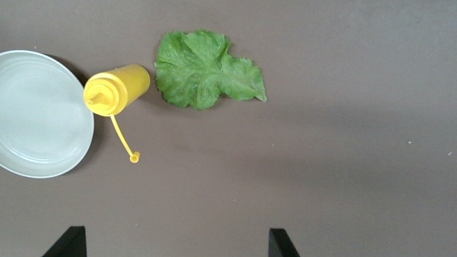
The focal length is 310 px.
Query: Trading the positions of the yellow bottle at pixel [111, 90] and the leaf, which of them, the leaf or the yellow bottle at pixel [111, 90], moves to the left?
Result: the leaf
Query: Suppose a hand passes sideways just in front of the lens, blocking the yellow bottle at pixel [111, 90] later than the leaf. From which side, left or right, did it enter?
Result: right
